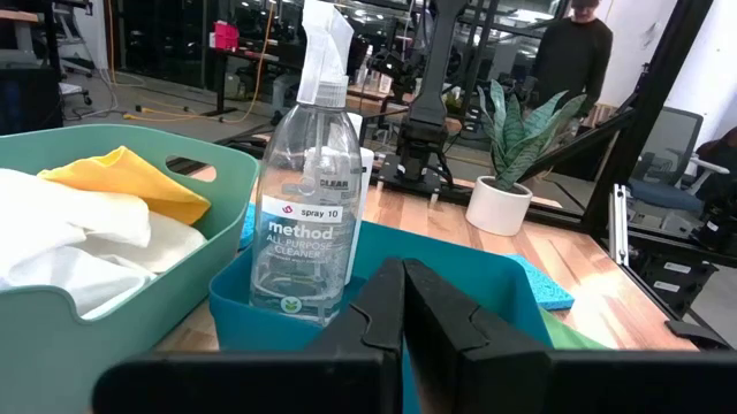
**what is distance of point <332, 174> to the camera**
Roughly 25.3 centimeters.

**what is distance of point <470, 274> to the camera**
Roughly 40.4 centimeters.

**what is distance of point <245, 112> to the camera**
Roughly 491.2 centimeters.

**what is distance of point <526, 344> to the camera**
Roughly 5.8 centimeters.

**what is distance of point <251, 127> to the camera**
Roughly 430.4 centimeters.

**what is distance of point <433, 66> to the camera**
Roughly 68.9 centimeters.

